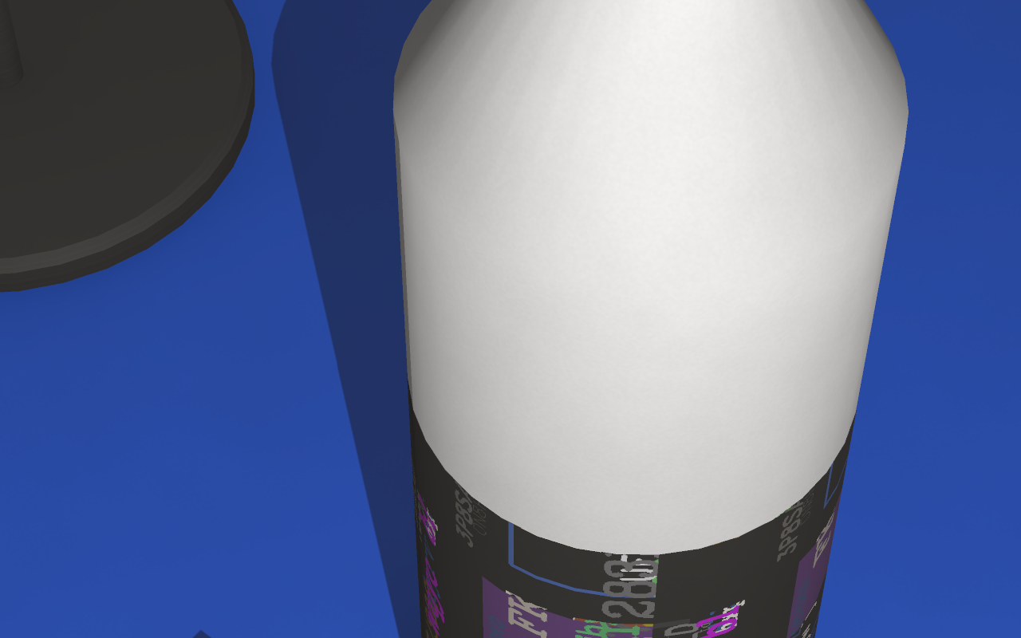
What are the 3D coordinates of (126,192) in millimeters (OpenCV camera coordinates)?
(-107, -35, 711)

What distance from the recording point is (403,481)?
0.670 m

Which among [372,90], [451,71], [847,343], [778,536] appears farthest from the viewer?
[372,90]

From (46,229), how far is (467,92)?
31.3 cm

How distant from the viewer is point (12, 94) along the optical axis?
734 mm

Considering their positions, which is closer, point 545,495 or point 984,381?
point 545,495

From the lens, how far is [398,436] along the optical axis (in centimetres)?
67.8

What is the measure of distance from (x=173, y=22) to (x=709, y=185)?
14.80 inches

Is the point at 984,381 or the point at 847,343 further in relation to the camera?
the point at 984,381

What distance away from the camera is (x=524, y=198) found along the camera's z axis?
41.1 centimetres

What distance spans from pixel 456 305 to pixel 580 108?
0.052 metres

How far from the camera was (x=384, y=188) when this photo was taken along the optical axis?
2.397 ft

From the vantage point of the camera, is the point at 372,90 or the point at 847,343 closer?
the point at 847,343

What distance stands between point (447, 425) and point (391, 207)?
26.1 cm

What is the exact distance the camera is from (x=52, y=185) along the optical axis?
2.339 ft

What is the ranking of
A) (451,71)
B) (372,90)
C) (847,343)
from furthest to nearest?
(372,90)
(847,343)
(451,71)

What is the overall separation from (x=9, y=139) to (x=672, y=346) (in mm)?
349

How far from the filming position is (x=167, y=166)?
0.717 meters

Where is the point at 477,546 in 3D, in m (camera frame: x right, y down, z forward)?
(-0.006, 0.044, 0.493)

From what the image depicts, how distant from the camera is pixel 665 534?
0.468m

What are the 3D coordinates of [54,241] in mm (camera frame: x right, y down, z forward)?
(-125, -21, 701)

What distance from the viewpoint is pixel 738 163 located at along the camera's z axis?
0.404m

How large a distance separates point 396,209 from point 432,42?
0.299 metres
